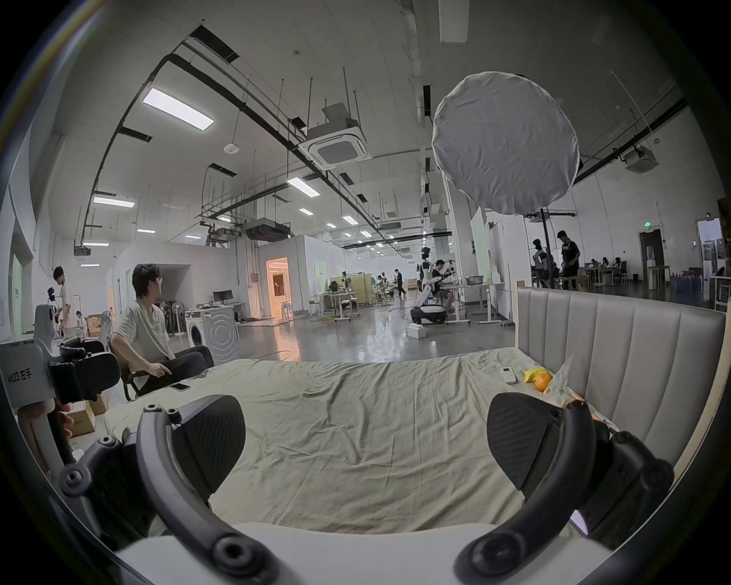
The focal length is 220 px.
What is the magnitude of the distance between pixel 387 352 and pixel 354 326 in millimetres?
2286

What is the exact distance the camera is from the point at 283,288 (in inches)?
309.18

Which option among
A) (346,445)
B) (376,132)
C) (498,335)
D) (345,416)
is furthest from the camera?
(376,132)

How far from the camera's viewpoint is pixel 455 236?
5.808 metres

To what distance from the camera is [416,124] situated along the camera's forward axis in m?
4.741

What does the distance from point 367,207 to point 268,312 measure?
18.913 feet

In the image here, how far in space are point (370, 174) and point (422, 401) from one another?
820.2cm

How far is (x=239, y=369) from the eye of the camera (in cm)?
122.3

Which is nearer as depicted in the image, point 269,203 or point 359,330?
point 359,330

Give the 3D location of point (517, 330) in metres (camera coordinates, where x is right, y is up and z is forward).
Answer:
(0.876, -0.216, 1.040)

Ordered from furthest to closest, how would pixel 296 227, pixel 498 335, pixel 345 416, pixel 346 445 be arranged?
1. pixel 296 227
2. pixel 498 335
3. pixel 345 416
4. pixel 346 445

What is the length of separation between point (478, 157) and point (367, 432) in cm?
138.8

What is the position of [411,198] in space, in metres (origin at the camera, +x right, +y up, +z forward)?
(1.816, 3.754, 8.003)

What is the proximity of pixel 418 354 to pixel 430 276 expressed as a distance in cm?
197.1

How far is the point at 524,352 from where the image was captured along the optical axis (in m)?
0.927

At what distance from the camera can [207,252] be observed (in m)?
6.531

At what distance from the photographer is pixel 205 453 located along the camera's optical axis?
0.174ft

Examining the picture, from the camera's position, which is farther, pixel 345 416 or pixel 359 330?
pixel 359 330

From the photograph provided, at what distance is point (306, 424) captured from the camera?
0.649m

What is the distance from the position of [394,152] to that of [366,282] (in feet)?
15.069

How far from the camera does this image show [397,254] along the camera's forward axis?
25.599 ft

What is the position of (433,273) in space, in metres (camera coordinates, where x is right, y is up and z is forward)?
(1.353, 0.390, 4.210)

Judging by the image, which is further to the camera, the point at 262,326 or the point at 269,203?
the point at 269,203
